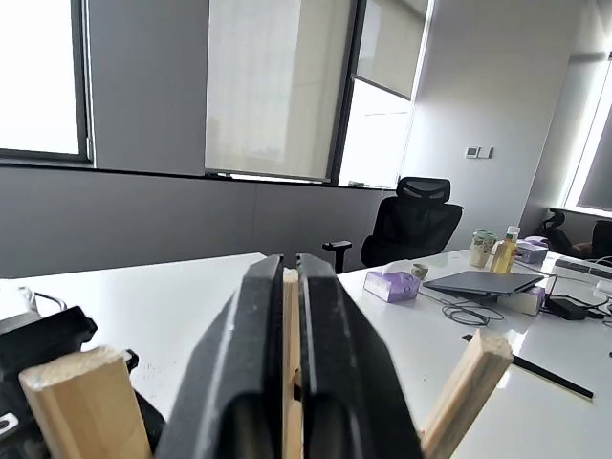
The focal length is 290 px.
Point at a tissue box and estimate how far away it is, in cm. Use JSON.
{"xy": [392, 287], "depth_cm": 78.3}
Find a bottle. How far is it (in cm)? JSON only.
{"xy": [507, 249], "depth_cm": 109.4}
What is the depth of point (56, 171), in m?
1.106
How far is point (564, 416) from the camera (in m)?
0.454
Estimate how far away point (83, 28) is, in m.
1.082
